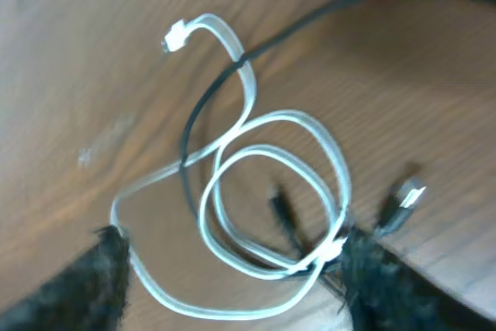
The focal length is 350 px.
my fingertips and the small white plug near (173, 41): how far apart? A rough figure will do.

~0.22 metres

